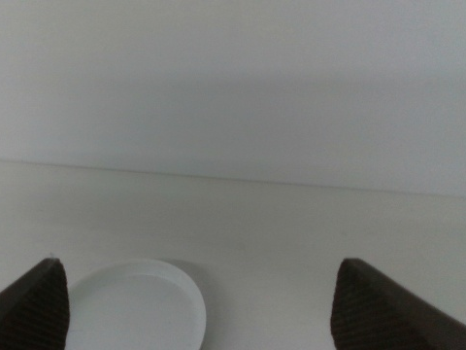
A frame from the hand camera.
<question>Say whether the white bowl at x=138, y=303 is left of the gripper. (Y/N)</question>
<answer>Y</answer>
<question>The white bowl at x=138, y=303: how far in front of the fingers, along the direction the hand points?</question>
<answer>33.2 cm</answer>
